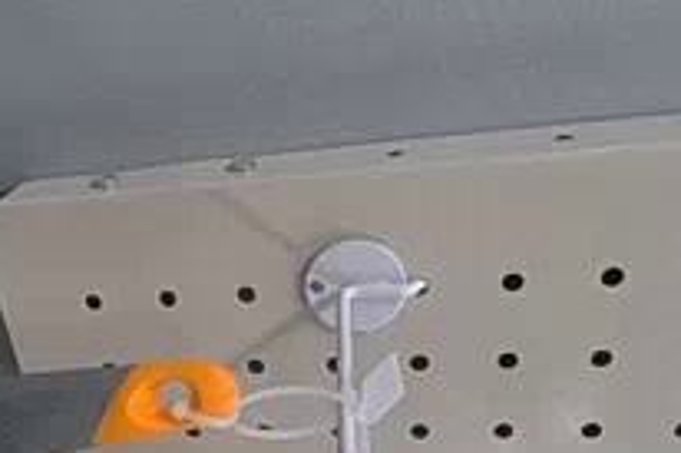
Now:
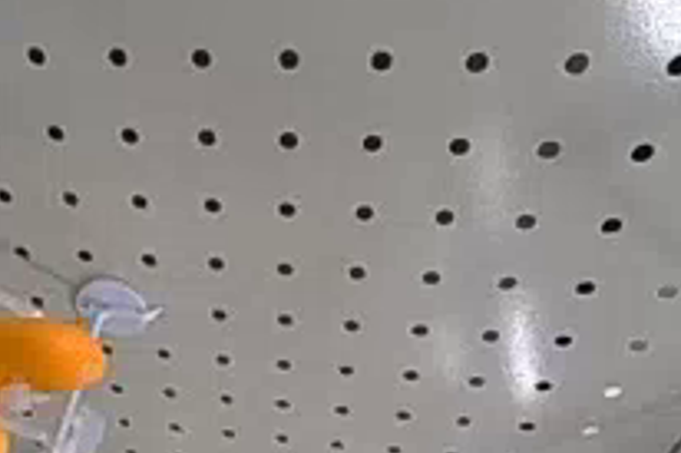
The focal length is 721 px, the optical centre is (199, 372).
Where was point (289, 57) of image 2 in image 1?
[588, 427]
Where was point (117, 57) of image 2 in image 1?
[416, 430]
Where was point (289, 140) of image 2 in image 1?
out of view
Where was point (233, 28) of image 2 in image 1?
[539, 408]
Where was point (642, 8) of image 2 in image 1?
out of view
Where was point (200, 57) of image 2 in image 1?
[499, 429]
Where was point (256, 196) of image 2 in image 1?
out of view
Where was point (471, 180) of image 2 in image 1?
out of view
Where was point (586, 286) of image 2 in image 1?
out of view
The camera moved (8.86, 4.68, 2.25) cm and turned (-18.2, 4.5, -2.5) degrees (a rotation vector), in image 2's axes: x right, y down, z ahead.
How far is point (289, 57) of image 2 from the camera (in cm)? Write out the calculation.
Same point in image 1: (588, 427)
Lens distortion: small
With the camera's turn undone = (588, 427) rotated by (18.2, -4.5, 2.5) degrees = (528, 212)
Disparity in x = 528 - 289 = 239 px
Pixels from centre = 528 - 199 = 329 px
Depth = (focal length · move right - pixels from centre · move ahead) / disparity = (721 · 8.86 - 329 · 2.25) / 239 = (6388.06 - 740.25) / 239 = 5647.81 / 239 = 23.6 cm
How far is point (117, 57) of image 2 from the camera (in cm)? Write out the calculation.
Same point in image 1: (416, 430)
Lens distortion: small
With the camera's turn undone = (416, 430) rotated by (18.2, -4.5, 2.5) degrees = (362, 207)
Disparity in x = 362 - 117 = 245 px
Pixels from centre = 362 - 199 = 163 px
Depth = (focal length · move right - pixels from centre · move ahead) / disparity = (721 · 8.86 - 163 · 2.25) / 245 = (6388.06 - 366.75) / 245 = 6021.31 / 245 = 24.6 cm
